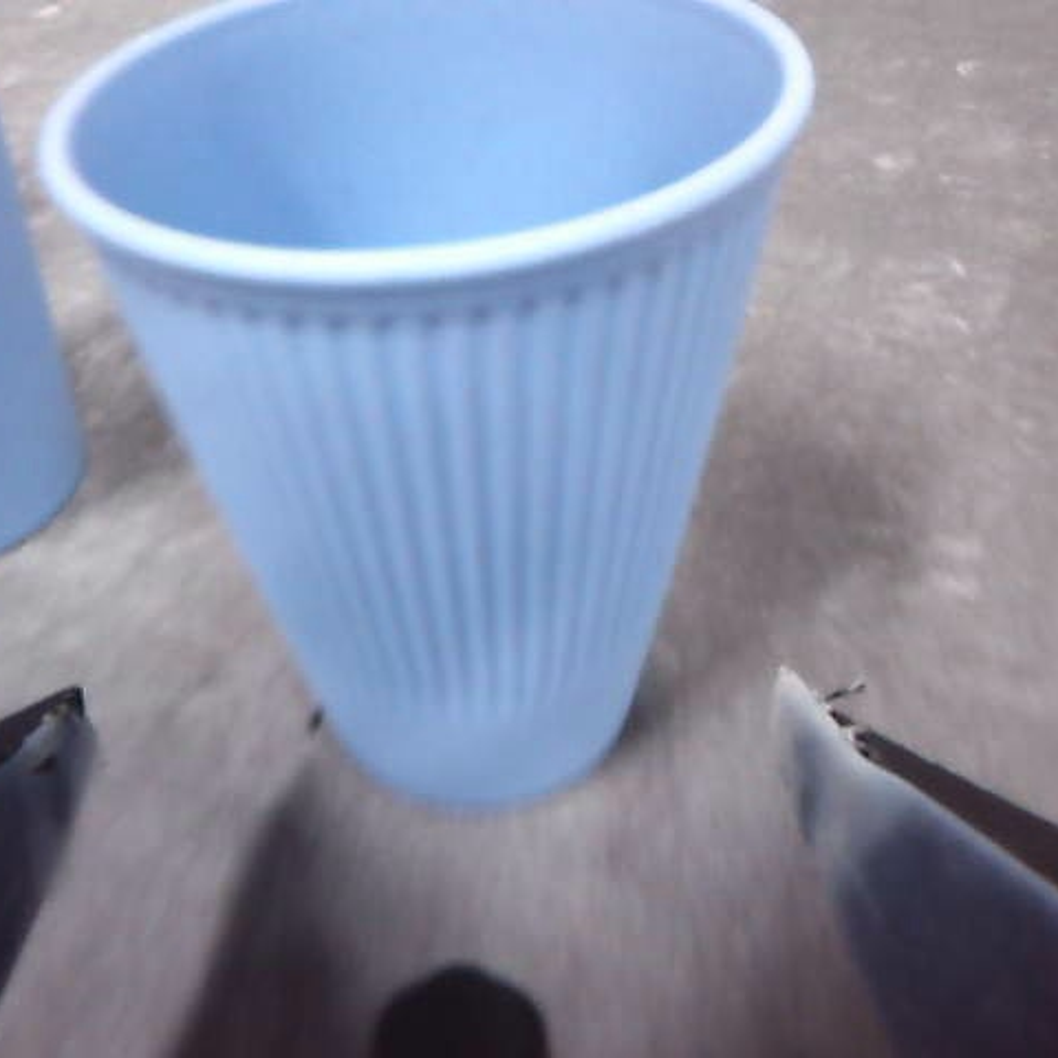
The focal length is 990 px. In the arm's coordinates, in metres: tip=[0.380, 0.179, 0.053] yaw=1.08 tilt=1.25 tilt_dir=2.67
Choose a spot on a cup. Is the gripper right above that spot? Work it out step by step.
Cup: at (441, 419)
Going straight down, the gripper lands at: (444, 717)
Error right in the picture ≈ 0.002 m
Error up in the picture ≈ -0.009 m (measured parallel to the ground, though from here the point appears above the landing spot)
Picture right, in the arm's axes = (cos(yaw), sin(yaw)) = (cos(1.08), sin(1.08)) = (0.471, 0.882)
Picture up, in the arm's axes = (-sin(yaw), cos(yaw)) = (-0.882, 0.471)
Move = error right × picture right + error up × picture up = 0.002 × (0.471, 0.882) + (-0.009) × (-0.882, 0.471) = (0.009, -0.002) m
New position = tip + move = (0.380, 0.179) + (0.009, -0.002) = (0.389, 0.177) m
Length of the move = √(0.009² + (-0.002)²) = 0.009 m
Lined up (within 0.02 m)? 0.009 < 0.02, so yes
